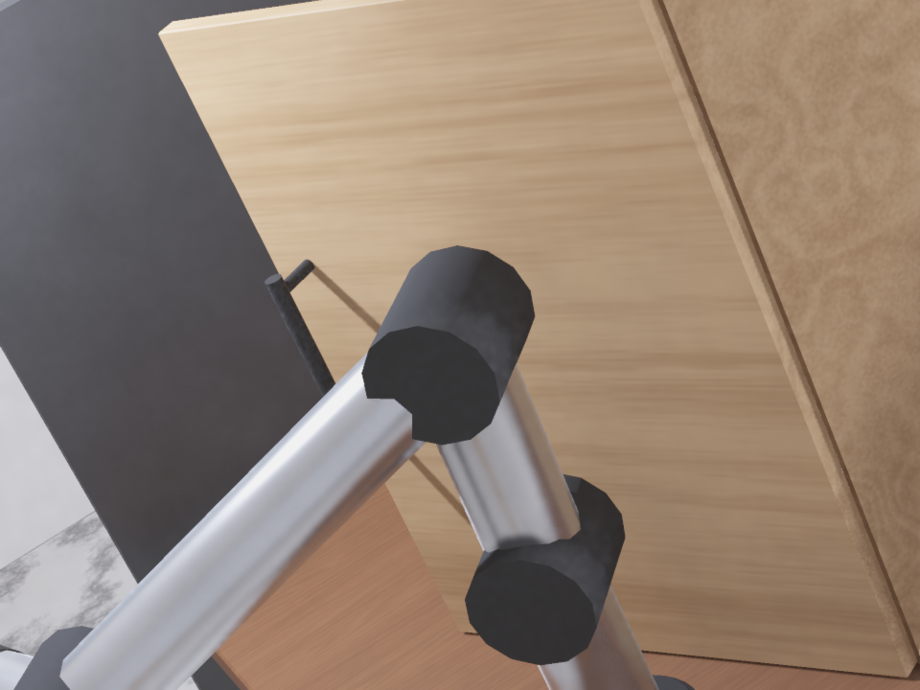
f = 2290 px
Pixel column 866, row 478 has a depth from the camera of 1.25 meters.
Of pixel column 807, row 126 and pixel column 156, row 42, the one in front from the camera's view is pixel column 807, row 126.
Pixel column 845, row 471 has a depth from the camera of 1.25 meters.
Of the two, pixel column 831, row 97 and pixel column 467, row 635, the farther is pixel column 467, row 635.
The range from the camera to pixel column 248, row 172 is 1.35 meters.
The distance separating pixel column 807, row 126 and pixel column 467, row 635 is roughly 0.49 meters.
